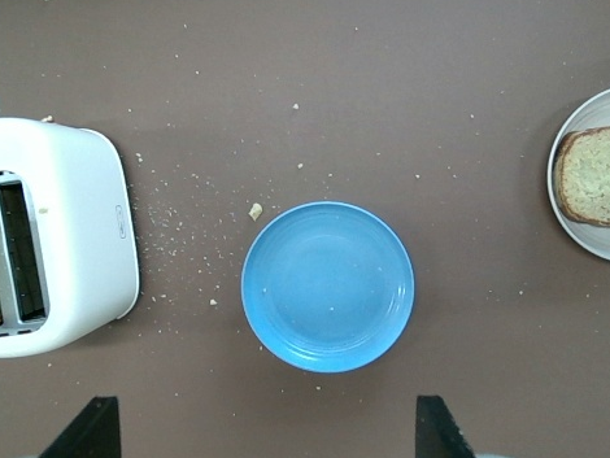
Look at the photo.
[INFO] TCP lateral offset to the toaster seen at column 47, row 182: left by 8.6 inches
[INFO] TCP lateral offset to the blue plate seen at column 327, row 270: right by 1.6 inches
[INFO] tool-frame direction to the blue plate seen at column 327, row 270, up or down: down
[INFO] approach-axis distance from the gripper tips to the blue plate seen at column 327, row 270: 16.7 inches
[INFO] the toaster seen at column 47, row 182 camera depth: 17.7 inches
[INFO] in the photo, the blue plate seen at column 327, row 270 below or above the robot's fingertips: above
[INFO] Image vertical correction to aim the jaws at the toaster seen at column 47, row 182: up
